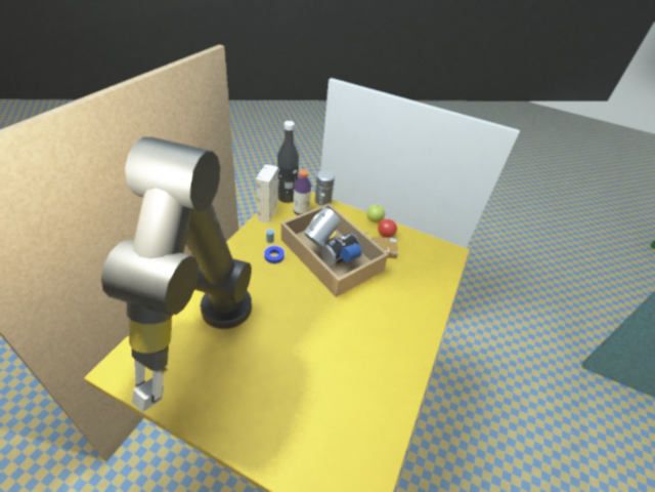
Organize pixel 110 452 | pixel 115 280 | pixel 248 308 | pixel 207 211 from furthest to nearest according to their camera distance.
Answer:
pixel 110 452 → pixel 248 308 → pixel 207 211 → pixel 115 280

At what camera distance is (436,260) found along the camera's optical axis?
4.360 feet

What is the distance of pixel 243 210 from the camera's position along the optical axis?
285.8 centimetres

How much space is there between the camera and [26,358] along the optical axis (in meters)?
1.080

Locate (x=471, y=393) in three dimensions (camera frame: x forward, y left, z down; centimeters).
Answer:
(198.1, -72.1, 73.7)

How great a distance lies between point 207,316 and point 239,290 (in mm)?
130

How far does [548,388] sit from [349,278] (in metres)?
1.531

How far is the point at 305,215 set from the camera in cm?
132.8

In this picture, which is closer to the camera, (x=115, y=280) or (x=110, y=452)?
(x=115, y=280)

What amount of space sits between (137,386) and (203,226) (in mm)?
339

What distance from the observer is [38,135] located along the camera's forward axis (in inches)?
35.29

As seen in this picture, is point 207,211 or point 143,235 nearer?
point 143,235

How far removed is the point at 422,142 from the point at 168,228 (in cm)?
120.6

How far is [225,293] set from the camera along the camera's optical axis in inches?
38.14

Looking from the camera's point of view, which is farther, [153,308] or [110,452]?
[110,452]

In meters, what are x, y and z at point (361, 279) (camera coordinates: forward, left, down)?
(1.208, -0.105, 0.102)

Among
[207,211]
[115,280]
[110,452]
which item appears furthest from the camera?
[110,452]

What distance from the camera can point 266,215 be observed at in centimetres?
136.6

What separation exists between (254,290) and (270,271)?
9.1cm

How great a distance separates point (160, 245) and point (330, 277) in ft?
1.926

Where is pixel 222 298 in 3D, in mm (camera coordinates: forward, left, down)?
(1013, 269, 135)

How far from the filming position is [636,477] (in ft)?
5.770

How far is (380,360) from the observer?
1.034m
